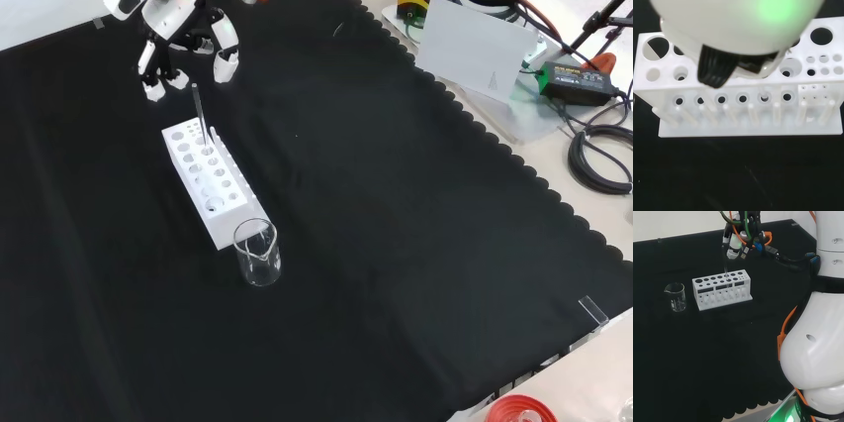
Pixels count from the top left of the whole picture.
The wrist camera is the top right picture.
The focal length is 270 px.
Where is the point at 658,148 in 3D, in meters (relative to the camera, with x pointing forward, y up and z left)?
(0.353, -0.057, 0.107)

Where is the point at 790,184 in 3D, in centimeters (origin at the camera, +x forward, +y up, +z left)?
(31.8, -9.3, -6.1)

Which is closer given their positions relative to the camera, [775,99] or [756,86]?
[756,86]

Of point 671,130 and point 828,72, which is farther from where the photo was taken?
point 671,130

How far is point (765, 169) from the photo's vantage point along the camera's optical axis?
1.073 ft

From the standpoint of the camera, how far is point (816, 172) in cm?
31.9

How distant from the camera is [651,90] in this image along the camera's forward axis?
0.284 metres

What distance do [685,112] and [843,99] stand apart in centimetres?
17.8

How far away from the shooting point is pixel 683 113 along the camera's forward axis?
302 millimetres

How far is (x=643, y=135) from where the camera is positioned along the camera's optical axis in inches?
14.23

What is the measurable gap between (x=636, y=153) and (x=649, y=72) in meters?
0.125

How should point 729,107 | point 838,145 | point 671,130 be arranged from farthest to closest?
point 671,130 > point 838,145 > point 729,107

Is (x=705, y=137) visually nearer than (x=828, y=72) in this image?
No

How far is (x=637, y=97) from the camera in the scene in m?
0.383

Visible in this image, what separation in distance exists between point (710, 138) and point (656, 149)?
73mm

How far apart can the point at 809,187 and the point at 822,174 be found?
21 millimetres

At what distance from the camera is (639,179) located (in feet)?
1.121

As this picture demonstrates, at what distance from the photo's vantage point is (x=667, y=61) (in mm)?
289

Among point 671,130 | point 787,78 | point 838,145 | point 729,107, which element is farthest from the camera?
point 671,130

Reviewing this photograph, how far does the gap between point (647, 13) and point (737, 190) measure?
12.10 inches

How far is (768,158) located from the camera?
331 millimetres

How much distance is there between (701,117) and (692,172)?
0.228 ft

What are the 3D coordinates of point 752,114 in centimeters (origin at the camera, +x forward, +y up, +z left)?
(30.2, -1.0, -1.6)
